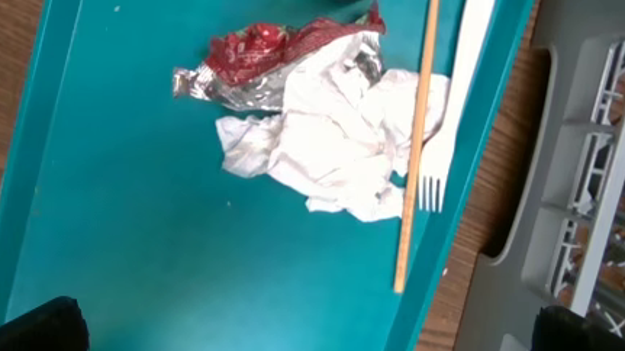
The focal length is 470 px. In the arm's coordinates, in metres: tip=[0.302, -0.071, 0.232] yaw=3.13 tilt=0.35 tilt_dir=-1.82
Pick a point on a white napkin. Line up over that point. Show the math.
White napkin: at (324, 134)
Where the gripper would land: (281, 174)
Error right in the picture: about 0.027 m
Error up in the picture: about 0.025 m
Picture right, in the arm's axes = (cos(yaw), sin(yaw)) = (cos(3.13), sin(3.13)) = (-1.000, 0.012)
Picture up, in the arm's axes = (-sin(yaw), cos(yaw)) = (-0.012, -1.000)
Move = error right * picture right + error up * picture up = 0.027 * (-1.000, 0.012) + 0.025 * (-0.012, -1.000) = (-0.027, -0.025) m
Goal = tip + move = (0.302, -0.071) + (-0.027, -0.025) = (0.275, -0.096) m
Length of the move = sqrt((-0.027)^2 + (-0.025)^2) = 0.037 m
Already lined up (within 0.02 m)? 0.037 >= 0.02, so no
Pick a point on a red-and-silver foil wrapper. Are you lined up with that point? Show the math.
Red-and-silver foil wrapper: at (273, 48)
Where the gripper would land: (281, 174)
Error right in the picture: about -0.005 m
Error up in the picture: about 0.075 m
Picture right, in the arm's axes = (cos(yaw), sin(yaw)) = (cos(3.13), sin(3.13)) = (-1.000, 0.012)
Picture up, in the arm's axes = (-sin(yaw), cos(yaw)) = (-0.012, -1.000)
Move = error right * picture right + error up * picture up = -0.005 * (-1.000, 0.012) + 0.075 * (-0.012, -1.000) = (0.004, -0.075) m
Goal = tip + move = (0.302, -0.071) + (0.004, -0.075) = (0.306, -0.146) m
Length of the move = sqrt(0.004^2 + (-0.075)^2) = 0.075 m
Lined up (within 0.02 m)? 0.075 >= 0.02, so no
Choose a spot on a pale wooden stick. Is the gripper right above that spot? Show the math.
Pale wooden stick: at (419, 126)
Where the gripper would land: (281, 174)
Error right in the picture: about 0.095 m
Error up in the picture: about 0.029 m
Picture right, in the arm's axes = (cos(yaw), sin(yaw)) = (cos(3.13), sin(3.13)) = (-1.000, 0.012)
Picture up, in the arm's axes = (-sin(yaw), cos(yaw)) = (-0.012, -1.000)
Move = error right * picture right + error up * picture up = 0.095 * (-1.000, 0.012) + 0.029 * (-0.012, -1.000) = (-0.095, -0.028) m
Goal = tip + move = (0.302, -0.071) + (-0.095, -0.028) = (0.207, -0.099) m
Length of the move = sqrt((-0.095)^2 + (-0.028)^2) = 0.099 m
Lined up (within 0.02 m)? 0.099 >= 0.02, so no
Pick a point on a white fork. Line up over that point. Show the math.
White fork: at (466, 68)
Where the gripper would land: (281, 174)
Error right in the picture: about 0.126 m
Error up in the picture: about 0.068 m
Picture right, in the arm's axes = (cos(yaw), sin(yaw)) = (cos(3.13), sin(3.13)) = (-1.000, 0.012)
Picture up, in the arm's axes = (-sin(yaw), cos(yaw)) = (-0.012, -1.000)
Move = error right * picture right + error up * picture up = 0.126 * (-1.000, 0.012) + 0.068 * (-0.012, -1.000) = (-0.127, -0.066) m
Goal = tip + move = (0.302, -0.071) + (-0.127, -0.066) = (0.175, -0.137) m
Length of the move = sqrt((-0.127)^2 + (-0.066)^2) = 0.143 m
Already lined up (within 0.02 m)? 0.143 >= 0.02, so no
